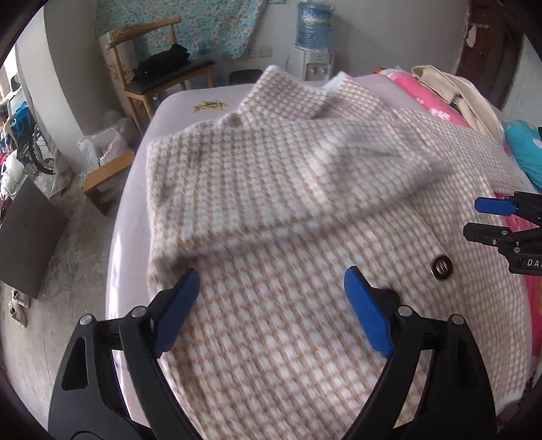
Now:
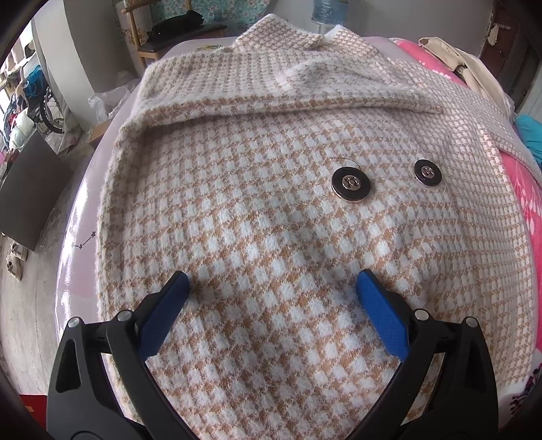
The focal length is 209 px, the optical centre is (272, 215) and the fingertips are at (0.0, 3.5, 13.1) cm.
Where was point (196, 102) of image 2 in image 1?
[233, 230]
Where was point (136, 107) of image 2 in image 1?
[154, 215]
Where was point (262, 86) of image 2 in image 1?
[291, 189]
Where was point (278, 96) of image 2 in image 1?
[316, 215]
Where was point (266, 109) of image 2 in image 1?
[306, 231]
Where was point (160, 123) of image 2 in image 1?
[196, 254]
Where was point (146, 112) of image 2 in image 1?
[178, 243]
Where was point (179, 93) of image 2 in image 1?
[200, 197]
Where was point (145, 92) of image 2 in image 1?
[157, 190]
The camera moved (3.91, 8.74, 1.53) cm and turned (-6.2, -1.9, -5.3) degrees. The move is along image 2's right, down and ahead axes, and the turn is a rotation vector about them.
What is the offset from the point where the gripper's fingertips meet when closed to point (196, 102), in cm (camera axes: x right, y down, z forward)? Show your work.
In image 1: (233, 230)
Lens distortion: too large to triangulate
Depth by eye ≈ 14.9 cm
Right of the camera ≈ -6.4 cm
Down from the camera ≈ -9.6 cm
From the fingertips = (right, down, depth) - fingertips = (-6.4, -9.6, 14.9) - (0.0, 3.5, 13.1) = (-6.4, -13.1, 1.8) cm
Between the fingers? no
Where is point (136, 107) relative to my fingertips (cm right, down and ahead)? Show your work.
In image 1: (154, 215)
Lens distortion: too large to triangulate
Depth by eye ≈ 16.0 cm
Right of the camera ≈ -14.1 cm
Down from the camera ≈ -11.2 cm
From the fingertips = (right, down, depth) - fingertips = (-14.1, -11.2, 16.0) - (0.0, 3.5, 13.1) = (-14.1, -14.7, 2.9) cm
Between the fingers? no
